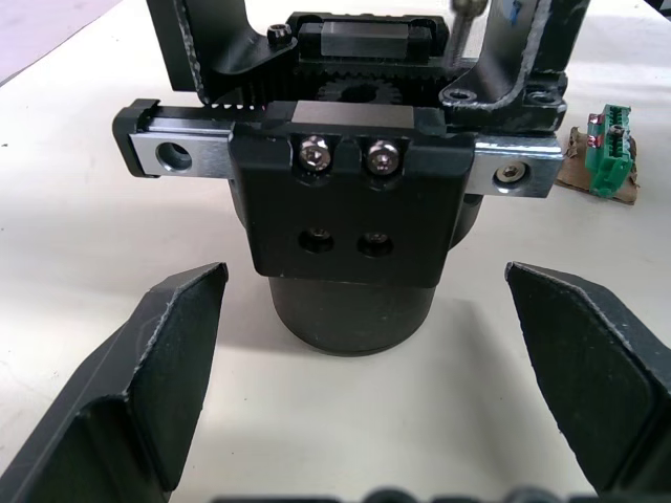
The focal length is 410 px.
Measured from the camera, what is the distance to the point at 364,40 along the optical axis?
8.7 cm

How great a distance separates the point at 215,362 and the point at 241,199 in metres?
0.057

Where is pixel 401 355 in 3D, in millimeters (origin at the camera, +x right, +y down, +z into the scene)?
(18, 28, 109)

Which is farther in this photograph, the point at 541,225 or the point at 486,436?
the point at 541,225

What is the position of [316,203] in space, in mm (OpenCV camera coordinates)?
(-3, -7, 65)

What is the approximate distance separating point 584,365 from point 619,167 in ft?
0.342

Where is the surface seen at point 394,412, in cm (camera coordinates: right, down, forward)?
(1.5, 3.9, 9.7)

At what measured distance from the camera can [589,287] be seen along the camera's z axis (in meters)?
0.075

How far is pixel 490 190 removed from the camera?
0.072 meters

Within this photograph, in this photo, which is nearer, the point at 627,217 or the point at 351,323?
the point at 351,323

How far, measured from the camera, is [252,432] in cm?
9.4

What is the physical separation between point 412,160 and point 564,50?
0.099ft

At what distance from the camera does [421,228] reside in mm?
67

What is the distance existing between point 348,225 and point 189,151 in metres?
0.032

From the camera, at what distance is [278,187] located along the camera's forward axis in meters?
0.064

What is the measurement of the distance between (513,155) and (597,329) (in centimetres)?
3.2

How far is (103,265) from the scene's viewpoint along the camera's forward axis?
12.9 cm

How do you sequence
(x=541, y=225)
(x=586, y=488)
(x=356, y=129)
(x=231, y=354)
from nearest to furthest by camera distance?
1. (x=356, y=129)
2. (x=586, y=488)
3. (x=231, y=354)
4. (x=541, y=225)

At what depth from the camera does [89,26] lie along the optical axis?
28.8 centimetres

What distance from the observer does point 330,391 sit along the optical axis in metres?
0.102

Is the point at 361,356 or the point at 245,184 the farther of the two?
the point at 361,356

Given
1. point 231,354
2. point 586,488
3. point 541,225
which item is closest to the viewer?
point 586,488

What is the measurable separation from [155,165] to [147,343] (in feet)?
0.107
